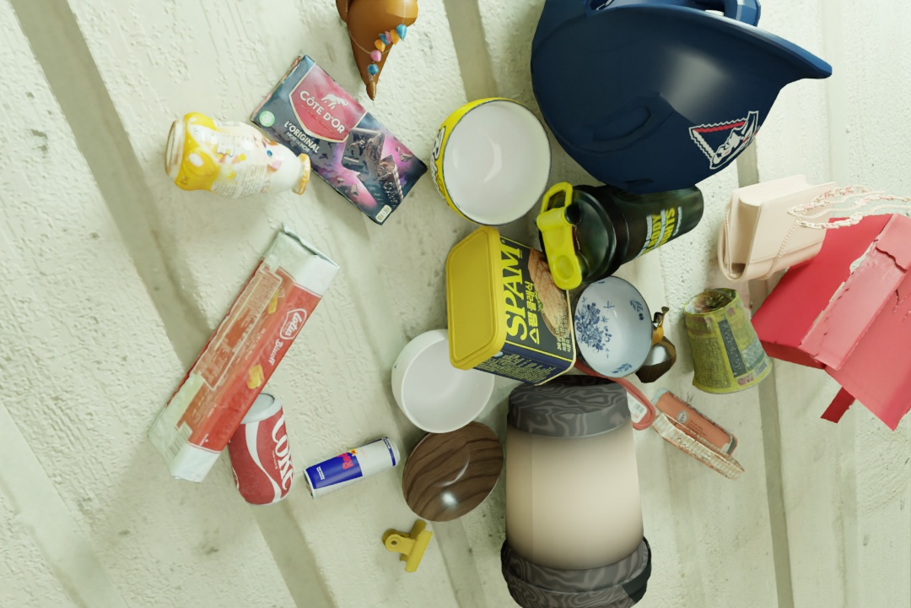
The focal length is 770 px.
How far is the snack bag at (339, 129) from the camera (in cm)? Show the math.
Edge pixels: (276, 84), (408, 193)
Actual size ~ 15.4 cm
Apparent size = sqrt((408 - 276)**2 + (193 - 84)**2) = 171 px
Depth = focal length * actual size / apparent size = 770 * 15.4 / 171 = 69.3 cm
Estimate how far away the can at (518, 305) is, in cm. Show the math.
Edge pixels: (494, 228), (494, 374)
Actual size ~ 14.5 cm
Apparent size = 374 - 228 = 146 px
Depth = focal length * actual size / apparent size = 770 * 14.5 / 146 = 76.5 cm
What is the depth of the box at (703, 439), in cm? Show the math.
Edge pixels: (653, 405), (742, 466)
Actual size ~ 14.2 cm
Apparent size = sqrt((742 - 653)**2 + (466 - 405)**2) = 108 px
Depth = focal length * actual size / apparent size = 770 * 14.2 / 108 = 101.2 cm
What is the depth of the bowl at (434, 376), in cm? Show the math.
Edge pixels: (402, 349), (474, 419)
Actual size ~ 10.3 cm
Apparent size = sqrt((474 - 402)**2 + (419 - 349)**2) = 100 px
Depth = focal length * actual size / apparent size = 770 * 10.3 / 100 = 79.3 cm
